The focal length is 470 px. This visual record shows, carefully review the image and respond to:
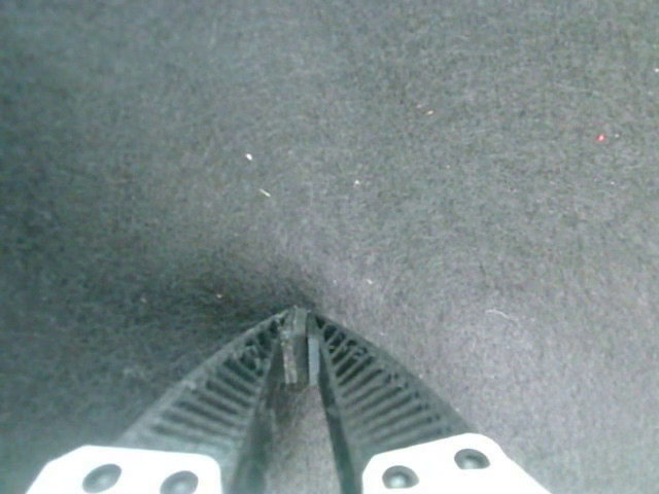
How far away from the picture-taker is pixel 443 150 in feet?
0.397

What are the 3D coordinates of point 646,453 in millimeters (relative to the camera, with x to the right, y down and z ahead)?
(93, 62, 134)

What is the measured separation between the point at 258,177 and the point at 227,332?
39mm

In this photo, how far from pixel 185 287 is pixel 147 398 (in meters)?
0.030

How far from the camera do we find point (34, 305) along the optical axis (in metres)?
0.110

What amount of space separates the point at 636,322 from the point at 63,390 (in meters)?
0.152

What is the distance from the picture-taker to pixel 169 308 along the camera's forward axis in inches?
4.50

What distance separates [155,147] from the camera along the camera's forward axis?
0.365 feet

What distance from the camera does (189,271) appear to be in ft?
0.371

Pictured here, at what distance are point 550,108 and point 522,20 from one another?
0.024 meters

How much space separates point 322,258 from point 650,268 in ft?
0.300

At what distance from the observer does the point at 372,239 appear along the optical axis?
0.120 meters

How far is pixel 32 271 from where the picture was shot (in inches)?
4.30

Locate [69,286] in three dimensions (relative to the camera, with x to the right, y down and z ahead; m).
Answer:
(-0.060, 0.011, 0.111)

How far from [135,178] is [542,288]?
0.108 m

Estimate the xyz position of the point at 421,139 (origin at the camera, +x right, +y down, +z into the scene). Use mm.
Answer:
(25, -26, 120)

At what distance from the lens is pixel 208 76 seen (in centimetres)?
11.3

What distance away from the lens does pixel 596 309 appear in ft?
0.424
